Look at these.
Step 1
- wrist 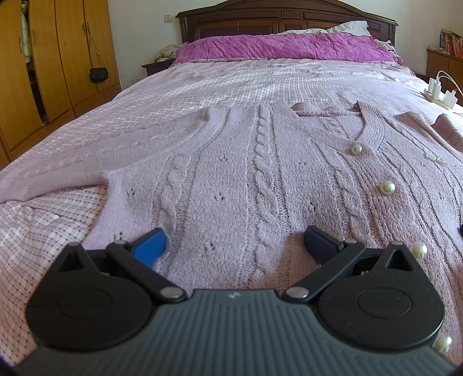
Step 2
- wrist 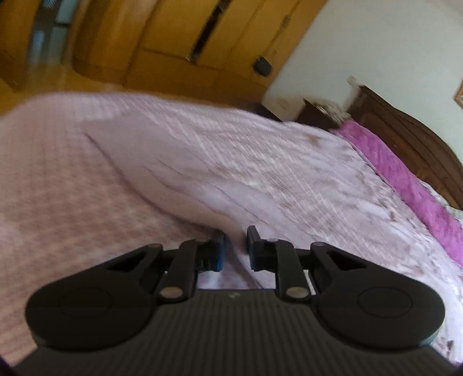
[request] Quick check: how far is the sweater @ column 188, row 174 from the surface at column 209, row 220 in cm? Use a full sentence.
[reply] The 3D distance between the sweater @ column 188, row 174 and the surface at column 209, row 220 comes to 6.4 centimeters.
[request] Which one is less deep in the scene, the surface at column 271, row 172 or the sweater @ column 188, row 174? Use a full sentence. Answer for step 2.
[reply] In the depth comparison of the surface at column 271, row 172 and the sweater @ column 188, row 174, the closer one is the sweater @ column 188, row 174.
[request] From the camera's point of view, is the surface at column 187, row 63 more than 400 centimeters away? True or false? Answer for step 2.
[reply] false
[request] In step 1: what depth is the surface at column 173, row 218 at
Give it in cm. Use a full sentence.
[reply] In camera coordinates, the surface at column 173, row 218 has a depth of 15.4 centimeters.
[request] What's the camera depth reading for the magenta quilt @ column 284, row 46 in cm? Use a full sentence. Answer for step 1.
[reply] Looking through the camera, the magenta quilt @ column 284, row 46 is about 121.4 centimeters away.
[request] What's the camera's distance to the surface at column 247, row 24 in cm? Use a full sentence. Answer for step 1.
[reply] Relative to the camera, the surface at column 247, row 24 sits at a depth of 159.7 centimeters.
